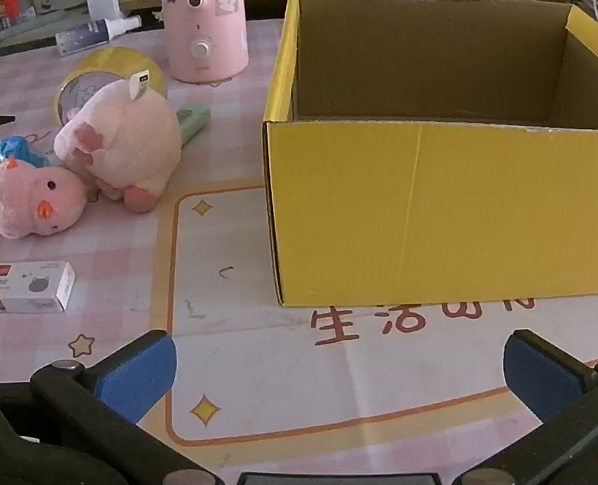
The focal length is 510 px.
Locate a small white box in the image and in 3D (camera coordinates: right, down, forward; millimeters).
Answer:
(29,286), at (-166, 29, 281)

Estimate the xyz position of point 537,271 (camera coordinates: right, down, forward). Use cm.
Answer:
(13.1, 1.7, 26.0)

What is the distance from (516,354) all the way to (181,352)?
0.19 metres

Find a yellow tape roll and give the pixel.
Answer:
(104, 72)

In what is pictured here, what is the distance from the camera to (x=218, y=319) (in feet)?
0.92

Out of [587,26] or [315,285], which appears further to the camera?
[587,26]

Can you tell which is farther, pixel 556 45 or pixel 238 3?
pixel 238 3

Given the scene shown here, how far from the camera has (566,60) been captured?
1.208 ft

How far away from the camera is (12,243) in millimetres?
331

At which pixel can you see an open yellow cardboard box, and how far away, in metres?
(492,205), 0.228 metres

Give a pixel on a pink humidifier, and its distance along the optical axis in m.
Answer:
(203, 1), 0.435 m

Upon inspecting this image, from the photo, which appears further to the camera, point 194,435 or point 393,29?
point 393,29

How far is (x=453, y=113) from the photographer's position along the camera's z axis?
0.42 metres

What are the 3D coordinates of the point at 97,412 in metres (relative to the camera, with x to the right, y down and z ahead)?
(-0.033, 0.028, 0.076)

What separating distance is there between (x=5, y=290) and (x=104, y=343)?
0.08m

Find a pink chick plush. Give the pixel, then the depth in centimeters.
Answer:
(39,198), 31.1 centimeters

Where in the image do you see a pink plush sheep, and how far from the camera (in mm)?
(124,137), 311 mm

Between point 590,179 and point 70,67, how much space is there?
575 mm

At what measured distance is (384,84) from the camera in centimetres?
40.8

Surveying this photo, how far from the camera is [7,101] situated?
0.50 meters

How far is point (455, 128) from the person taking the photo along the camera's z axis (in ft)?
0.66

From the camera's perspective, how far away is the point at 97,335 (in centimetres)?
27.3

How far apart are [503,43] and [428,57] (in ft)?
0.21
